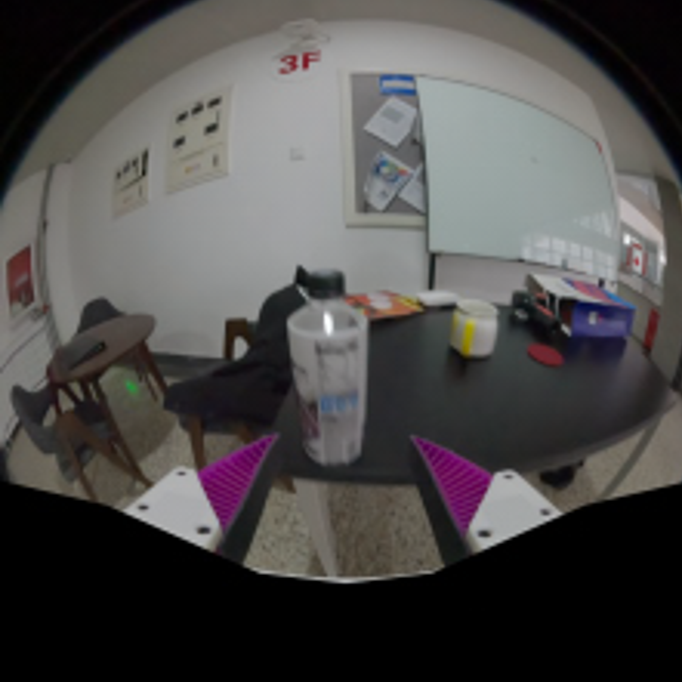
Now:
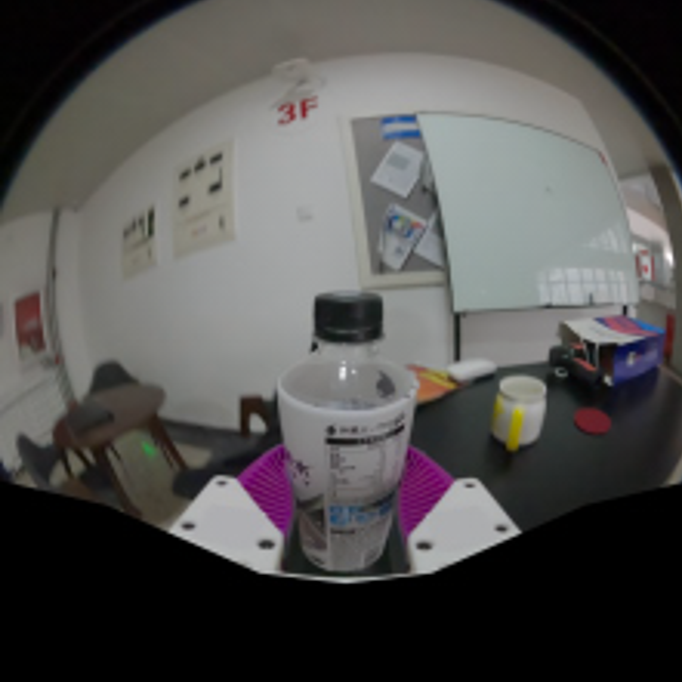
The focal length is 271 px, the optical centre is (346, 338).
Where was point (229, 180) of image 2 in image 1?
[226, 122]
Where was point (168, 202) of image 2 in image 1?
[162, 142]
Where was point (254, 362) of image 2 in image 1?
[238, 292]
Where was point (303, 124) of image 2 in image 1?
[304, 75]
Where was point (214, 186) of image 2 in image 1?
[210, 127]
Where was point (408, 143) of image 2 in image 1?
[404, 99]
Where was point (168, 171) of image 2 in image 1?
[164, 115]
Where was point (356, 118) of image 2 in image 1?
[356, 73]
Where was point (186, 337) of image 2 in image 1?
[173, 270]
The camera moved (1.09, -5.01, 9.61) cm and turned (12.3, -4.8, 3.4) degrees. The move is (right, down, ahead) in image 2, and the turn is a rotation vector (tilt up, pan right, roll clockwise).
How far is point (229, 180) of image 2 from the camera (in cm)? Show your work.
In image 1: (226, 122)
Lens distortion: too large to triangulate
Estimated depth ~ 133.9 cm
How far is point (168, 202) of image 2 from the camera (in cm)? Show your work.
In image 1: (162, 142)
Lens distortion: too large to triangulate
Estimated depth ~ 144.8 cm
